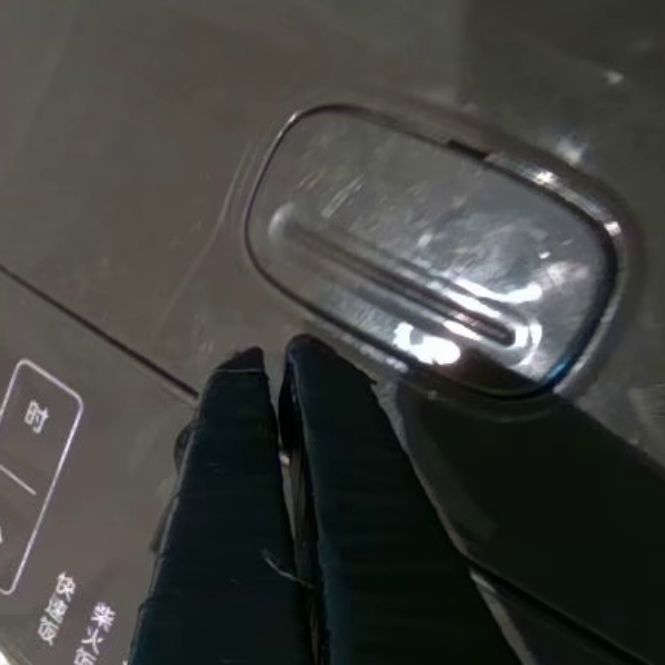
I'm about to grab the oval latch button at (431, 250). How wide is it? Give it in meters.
0.030 m

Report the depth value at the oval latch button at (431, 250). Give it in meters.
0.145 m

